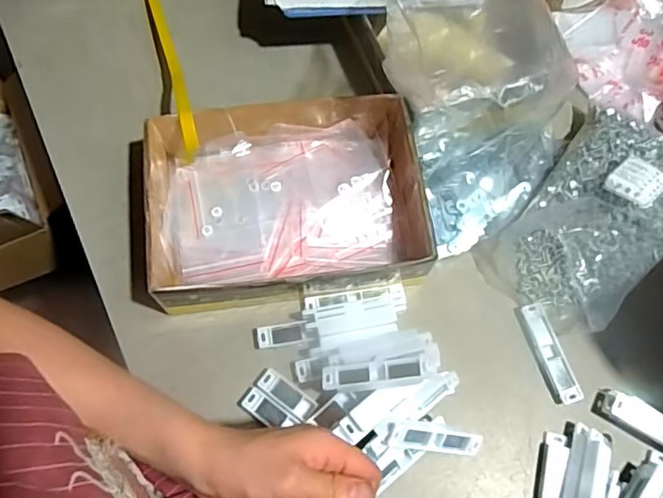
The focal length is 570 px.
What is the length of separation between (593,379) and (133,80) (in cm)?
56.4

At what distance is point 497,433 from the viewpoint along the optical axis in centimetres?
52.0

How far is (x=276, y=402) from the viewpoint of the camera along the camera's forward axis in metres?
0.51

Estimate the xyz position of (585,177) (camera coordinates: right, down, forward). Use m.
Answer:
(0.241, -0.068, 0.545)

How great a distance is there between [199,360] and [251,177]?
184 mm

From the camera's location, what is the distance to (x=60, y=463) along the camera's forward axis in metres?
0.28

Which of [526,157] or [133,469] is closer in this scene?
[133,469]

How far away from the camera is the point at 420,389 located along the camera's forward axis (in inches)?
18.95

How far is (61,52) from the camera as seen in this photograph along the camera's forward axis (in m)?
0.64

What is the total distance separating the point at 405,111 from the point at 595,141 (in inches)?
7.45

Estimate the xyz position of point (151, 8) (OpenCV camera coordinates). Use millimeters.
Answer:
(-200, -267, 639)

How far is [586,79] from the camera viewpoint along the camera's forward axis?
63.9 cm

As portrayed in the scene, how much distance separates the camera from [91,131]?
0.61 m

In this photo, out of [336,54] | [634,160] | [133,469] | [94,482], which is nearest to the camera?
[94,482]

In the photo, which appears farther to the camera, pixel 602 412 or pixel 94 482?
pixel 602 412

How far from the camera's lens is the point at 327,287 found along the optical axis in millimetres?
536

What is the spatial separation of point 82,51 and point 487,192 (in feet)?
1.53

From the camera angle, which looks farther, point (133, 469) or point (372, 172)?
point (372, 172)

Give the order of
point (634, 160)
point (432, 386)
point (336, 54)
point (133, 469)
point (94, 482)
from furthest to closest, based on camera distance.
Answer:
point (336, 54) → point (634, 160) → point (432, 386) → point (133, 469) → point (94, 482)

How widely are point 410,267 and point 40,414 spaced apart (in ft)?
1.03

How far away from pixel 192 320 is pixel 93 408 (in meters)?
0.18

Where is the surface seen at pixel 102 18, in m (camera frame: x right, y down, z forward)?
(-0.260, -0.262, 0.653)

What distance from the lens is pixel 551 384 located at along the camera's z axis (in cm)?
52.8
